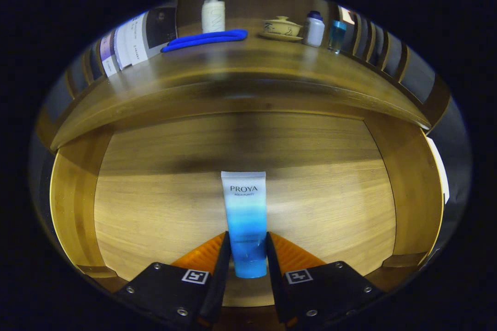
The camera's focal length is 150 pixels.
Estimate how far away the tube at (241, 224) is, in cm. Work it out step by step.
True size: about 3.6 cm
Edge pixels: (227, 225), (267, 223)
Size in the image = sqrt((267 - 227)^2 + (225 - 223)^2) = 40 px
Depth = focal length * true size / size in the image = 150 * 3.6 / 40 = 13.5 cm
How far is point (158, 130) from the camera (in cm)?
19.0
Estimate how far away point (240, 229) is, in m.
0.126
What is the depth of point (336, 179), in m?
0.163
